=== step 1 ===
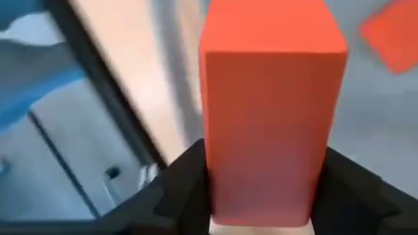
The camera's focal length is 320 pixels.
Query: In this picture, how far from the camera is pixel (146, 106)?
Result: 0.252 metres
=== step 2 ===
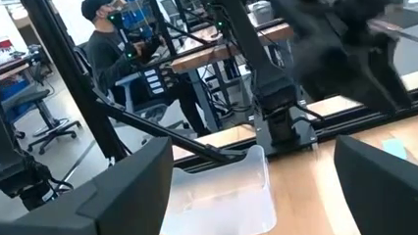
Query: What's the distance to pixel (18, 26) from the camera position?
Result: 4.909 metres
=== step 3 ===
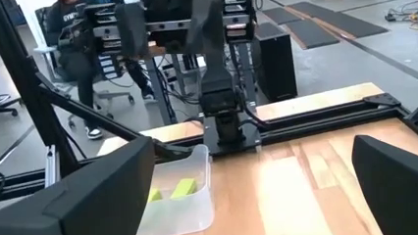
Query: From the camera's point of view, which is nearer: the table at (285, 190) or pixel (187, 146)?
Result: the table at (285, 190)
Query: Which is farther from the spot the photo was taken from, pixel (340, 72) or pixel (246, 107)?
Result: pixel (340, 72)
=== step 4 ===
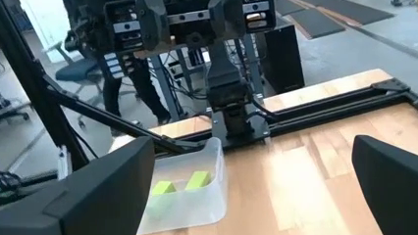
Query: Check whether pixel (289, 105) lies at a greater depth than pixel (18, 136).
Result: no
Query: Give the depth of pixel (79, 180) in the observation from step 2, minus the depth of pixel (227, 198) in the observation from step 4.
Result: 2.230 metres
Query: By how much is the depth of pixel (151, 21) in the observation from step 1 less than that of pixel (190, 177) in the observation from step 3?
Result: 0.404 metres
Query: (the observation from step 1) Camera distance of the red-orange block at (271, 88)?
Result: 0.068 metres
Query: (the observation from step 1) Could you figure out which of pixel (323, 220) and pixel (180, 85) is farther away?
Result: pixel (180, 85)
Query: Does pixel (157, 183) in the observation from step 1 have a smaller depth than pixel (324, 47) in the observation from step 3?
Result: yes
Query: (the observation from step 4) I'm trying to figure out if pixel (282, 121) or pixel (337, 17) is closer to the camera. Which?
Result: pixel (282, 121)
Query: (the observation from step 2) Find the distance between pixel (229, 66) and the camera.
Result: 3.033 metres
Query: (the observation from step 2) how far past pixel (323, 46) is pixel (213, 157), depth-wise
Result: 0.362 metres
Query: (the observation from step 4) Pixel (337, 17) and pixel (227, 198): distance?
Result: 4.114 metres
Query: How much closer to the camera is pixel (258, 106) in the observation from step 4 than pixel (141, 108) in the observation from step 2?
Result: 1.459 metres
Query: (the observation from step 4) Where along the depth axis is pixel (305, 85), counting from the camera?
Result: 2.633 metres
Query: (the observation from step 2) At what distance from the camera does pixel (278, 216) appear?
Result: 0.516 metres
